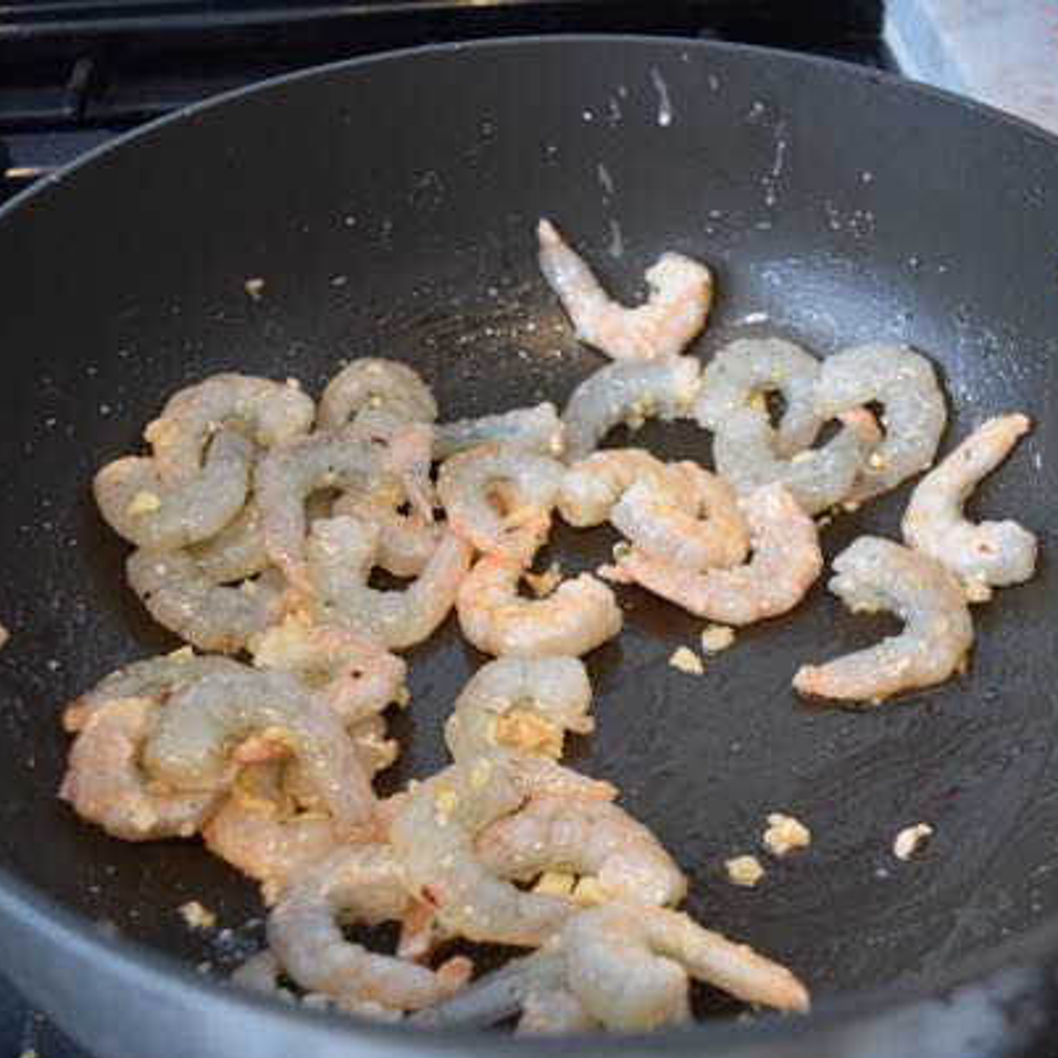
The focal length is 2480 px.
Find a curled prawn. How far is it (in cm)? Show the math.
Position in the image: (748, 580)
Opposite edges: (604, 577), (817, 543)
Size in pixels = sqrt((817 - 604)**2 + (577 - 543)**2) = 216 px
True size ~ 4.9 cm
Depth = focal length * true size / size in pixels = 2480 * 4.9 / 216 = 56.3 cm
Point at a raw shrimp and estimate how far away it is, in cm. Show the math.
Position in the image: (622, 975)
Opposite edges: (422, 1017), (780, 964)
Size in pixels = sqrt((780 - 422)**2 + (1017 - 964)**2) = 362 px
True size ~ 6.7 cm
Depth = focal length * true size / size in pixels = 2480 * 6.7 / 362 = 45.9 cm
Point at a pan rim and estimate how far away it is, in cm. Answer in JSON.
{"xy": [596, 1046], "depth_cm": 38.0}
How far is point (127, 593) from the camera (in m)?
0.558
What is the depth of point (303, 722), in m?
0.509
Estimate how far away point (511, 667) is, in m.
0.529
